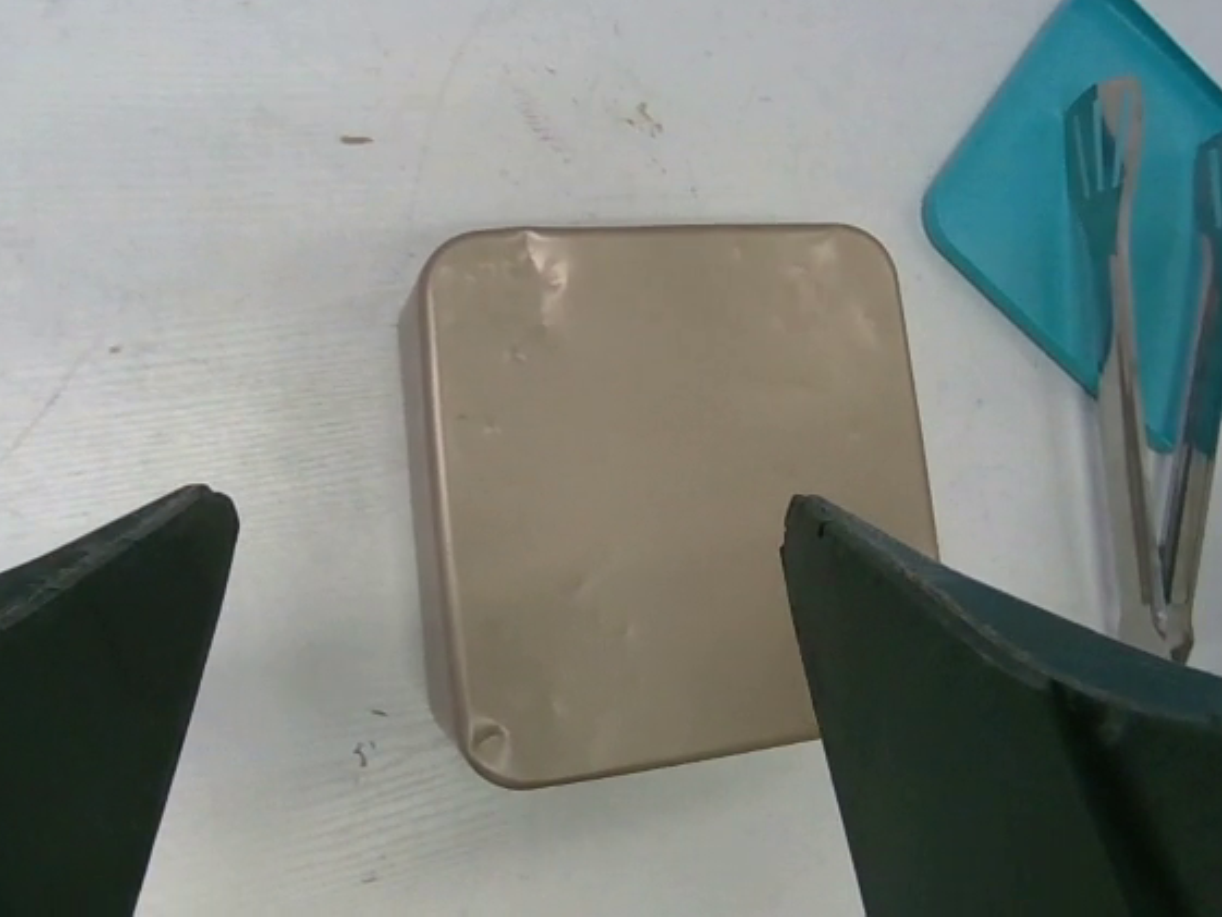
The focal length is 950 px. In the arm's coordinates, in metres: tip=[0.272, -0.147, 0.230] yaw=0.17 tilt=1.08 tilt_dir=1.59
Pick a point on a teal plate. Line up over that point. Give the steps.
Teal plate: at (998, 218)
Where the gripper would land: (374, 546)
Error right in the image ≈ 0.289 m
Error up in the image ≈ 0.157 m
Image right, in the arm's axes = (cos(yaw), sin(yaw)) = (cos(0.17), sin(0.17)) = (0.986, 0.169)
Image up, in the arm's axes = (-sin(yaw), cos(yaw)) = (-0.169, 0.986)
Move = error right × image right + error up × image up = 0.289 × (0.986, 0.169) + 0.157 × (-0.169, 0.986) = (0.258, 0.204) m
Goal = tip + move = (0.272, -0.147) + (0.258, 0.204) = (0.530, 0.057) m
Length of the move = √(0.258² + 0.204²) = 0.329 m
Lined up before moving (within 0.02 m)? 0.329 ≥ 0.02, so no
